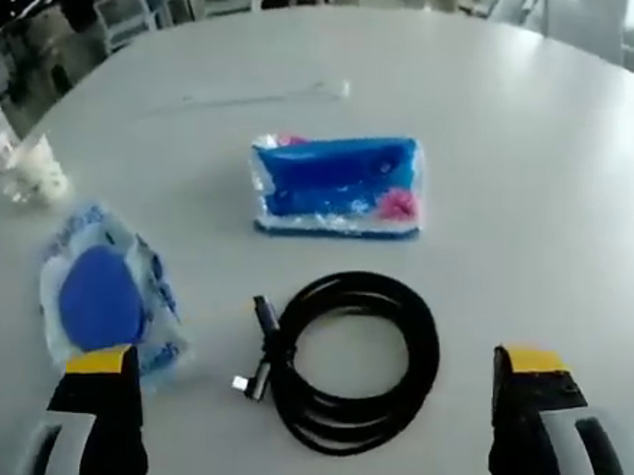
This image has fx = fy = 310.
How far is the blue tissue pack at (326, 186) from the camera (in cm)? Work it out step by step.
True size ≈ 13.6 cm
Opposite edges: (253, 186), (421, 188)
Apparent size = √((421 - 253)² + (188 - 186)²) = 168 px
Depth = focal length × true size / apparent size = 310 × 13.6 / 168 = 25.1 cm
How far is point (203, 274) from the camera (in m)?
0.22
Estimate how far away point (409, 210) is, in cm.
23.3
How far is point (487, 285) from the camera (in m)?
0.19
